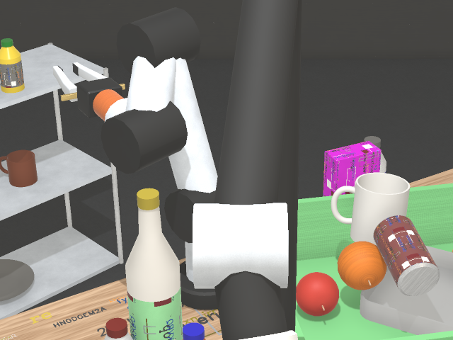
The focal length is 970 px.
The mug at pixel <373, 202> and the bottle at pixel <153, 278> are 0.4m apart.
The can at pixel <406, 256> and the point at <410, 18> are 3.0m apart.
The point at <394, 161> and the point at <356, 300> are 2.0m apart.
The point at <313, 185> and the point at <421, 286> are 1.9m apart.
The point at <409, 256> and the point at <87, 28> are 3.1m apart.
The mug at pixel <373, 202> appears at a camera distance of 1.5m.
From the camera's viewpoint, the closer of the point at <356, 300> and the bottle at pixel <153, 278> is the bottle at pixel <153, 278>.
Of the can at pixel <406, 256> and the point at <313, 185>, nearest the camera position is the can at pixel <406, 256>.
